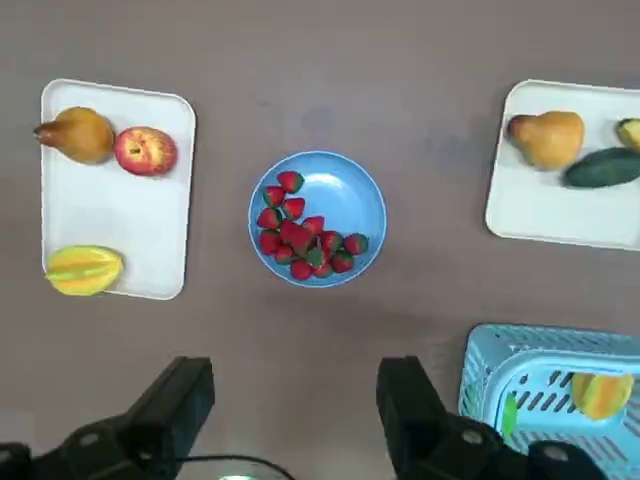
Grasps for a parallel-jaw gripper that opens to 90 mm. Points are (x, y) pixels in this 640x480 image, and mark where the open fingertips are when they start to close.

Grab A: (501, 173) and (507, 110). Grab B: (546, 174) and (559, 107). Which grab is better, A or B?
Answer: B

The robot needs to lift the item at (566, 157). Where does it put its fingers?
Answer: [[543, 172], [548, 108]]

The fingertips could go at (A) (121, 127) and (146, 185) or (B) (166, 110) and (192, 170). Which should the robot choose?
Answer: A

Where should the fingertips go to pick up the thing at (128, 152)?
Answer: [[148, 120], [148, 183]]

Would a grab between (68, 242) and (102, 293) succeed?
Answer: Yes

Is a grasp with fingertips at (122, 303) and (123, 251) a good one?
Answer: No

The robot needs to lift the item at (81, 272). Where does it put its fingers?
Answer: [[88, 238], [89, 296]]

